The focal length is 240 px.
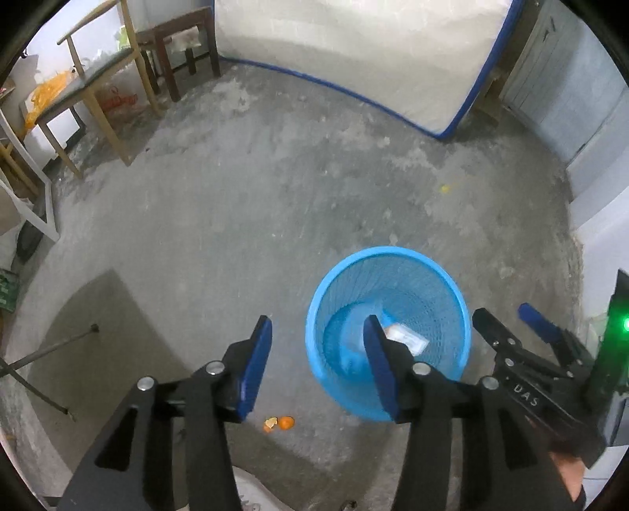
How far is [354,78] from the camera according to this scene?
0.780 metres

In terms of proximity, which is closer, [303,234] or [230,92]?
[303,234]

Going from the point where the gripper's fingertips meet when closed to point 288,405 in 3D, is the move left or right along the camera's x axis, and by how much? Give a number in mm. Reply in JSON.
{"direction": "left", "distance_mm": 56}

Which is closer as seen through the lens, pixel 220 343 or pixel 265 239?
pixel 220 343

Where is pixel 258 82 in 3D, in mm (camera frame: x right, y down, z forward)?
(-269, -859, 881)

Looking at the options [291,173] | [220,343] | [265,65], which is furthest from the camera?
[265,65]

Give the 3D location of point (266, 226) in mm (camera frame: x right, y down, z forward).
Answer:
(-123, -96, 595)

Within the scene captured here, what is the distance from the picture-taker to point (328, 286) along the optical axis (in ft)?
1.091

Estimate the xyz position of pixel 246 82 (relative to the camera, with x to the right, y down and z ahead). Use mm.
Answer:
(-326, -867, 878)

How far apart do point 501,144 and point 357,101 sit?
83.5 cm

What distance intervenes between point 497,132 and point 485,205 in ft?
2.500

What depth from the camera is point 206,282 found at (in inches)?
20.94

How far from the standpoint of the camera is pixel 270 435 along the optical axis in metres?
0.412

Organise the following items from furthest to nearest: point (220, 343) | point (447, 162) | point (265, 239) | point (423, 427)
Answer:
point (447, 162) → point (265, 239) → point (220, 343) → point (423, 427)

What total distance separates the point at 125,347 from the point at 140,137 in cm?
84.1

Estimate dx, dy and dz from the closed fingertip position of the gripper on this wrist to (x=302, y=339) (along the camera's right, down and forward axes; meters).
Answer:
(-0.028, 0.125, 0.368)

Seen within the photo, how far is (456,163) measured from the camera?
0.763m

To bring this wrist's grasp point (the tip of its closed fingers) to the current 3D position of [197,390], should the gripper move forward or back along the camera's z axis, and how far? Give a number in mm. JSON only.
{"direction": "back", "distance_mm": 64}

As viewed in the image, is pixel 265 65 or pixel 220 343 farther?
pixel 265 65

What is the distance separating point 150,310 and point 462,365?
661 mm

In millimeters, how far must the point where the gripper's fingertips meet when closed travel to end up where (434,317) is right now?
339

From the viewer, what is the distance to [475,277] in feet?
1.931

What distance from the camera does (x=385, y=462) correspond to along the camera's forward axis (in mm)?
396

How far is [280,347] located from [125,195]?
71.3 centimetres

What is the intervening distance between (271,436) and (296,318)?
27.0 centimetres

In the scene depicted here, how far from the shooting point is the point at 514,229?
68.0 centimetres

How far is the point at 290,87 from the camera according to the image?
866 mm
